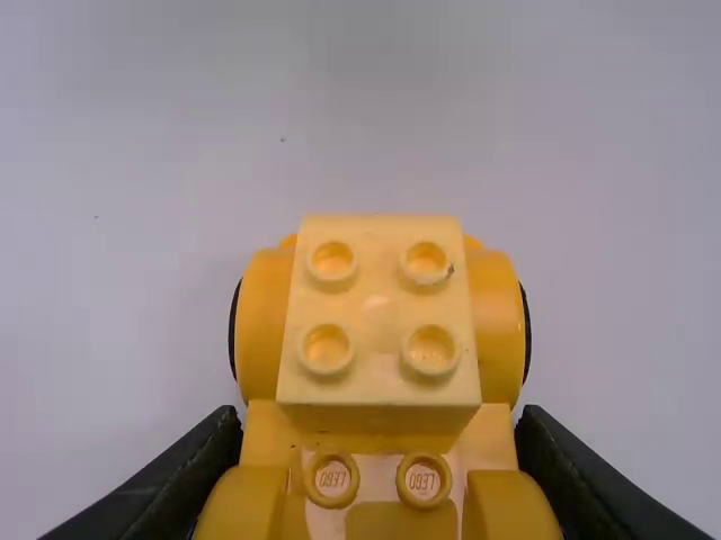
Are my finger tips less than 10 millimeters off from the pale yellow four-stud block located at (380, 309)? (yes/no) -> no
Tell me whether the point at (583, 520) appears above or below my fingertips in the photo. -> below
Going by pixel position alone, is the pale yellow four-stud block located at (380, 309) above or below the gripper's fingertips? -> above
